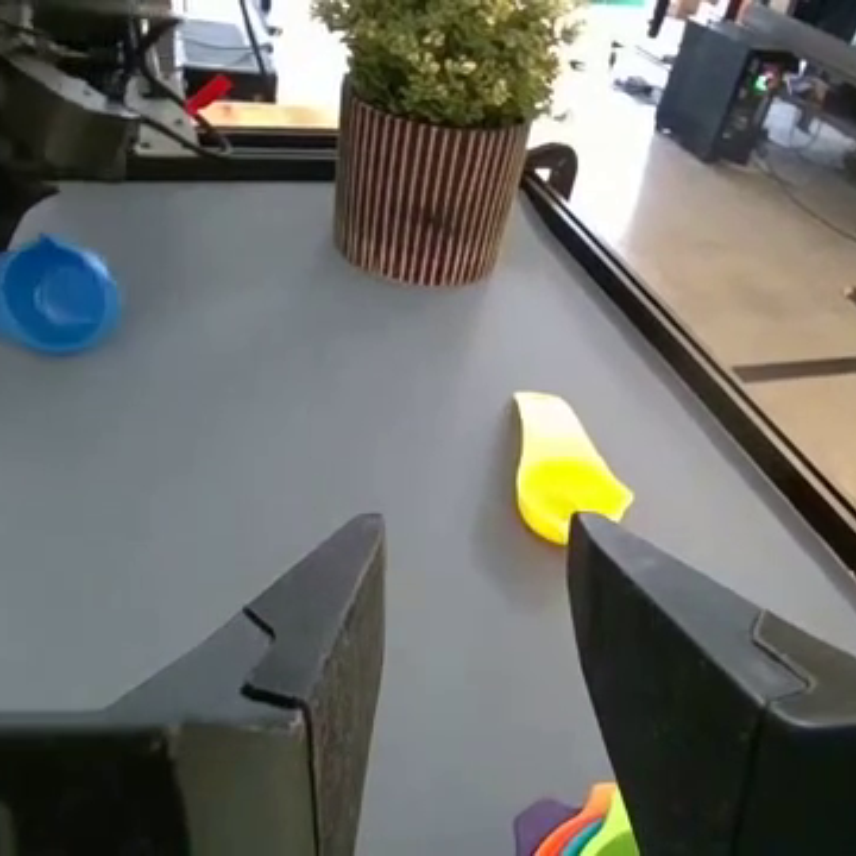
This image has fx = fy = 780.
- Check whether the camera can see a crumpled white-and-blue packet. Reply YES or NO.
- NO
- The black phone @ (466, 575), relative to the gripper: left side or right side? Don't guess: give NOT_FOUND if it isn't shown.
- NOT_FOUND
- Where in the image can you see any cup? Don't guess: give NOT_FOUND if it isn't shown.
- (51, 296)
